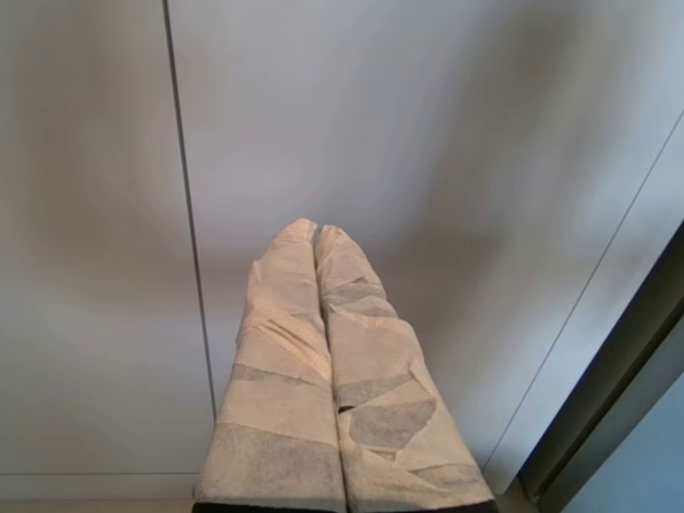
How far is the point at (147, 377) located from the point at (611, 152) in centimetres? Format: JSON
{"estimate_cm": 61}
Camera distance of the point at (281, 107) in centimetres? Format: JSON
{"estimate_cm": 52}
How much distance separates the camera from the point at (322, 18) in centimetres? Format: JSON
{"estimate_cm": 47}
